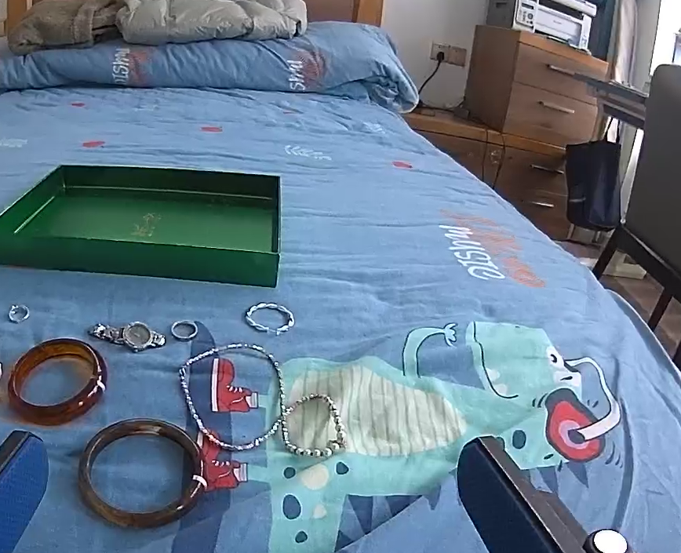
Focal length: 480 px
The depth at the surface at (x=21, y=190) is 55.0 cm.
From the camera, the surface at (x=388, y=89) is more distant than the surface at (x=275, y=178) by 92.2 cm.
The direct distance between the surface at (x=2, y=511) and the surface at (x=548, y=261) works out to 65.2 cm.
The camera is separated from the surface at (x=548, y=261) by 61.6 cm.
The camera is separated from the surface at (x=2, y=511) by 7.0 cm.
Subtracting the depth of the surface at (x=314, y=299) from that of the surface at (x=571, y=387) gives -6.3 cm.
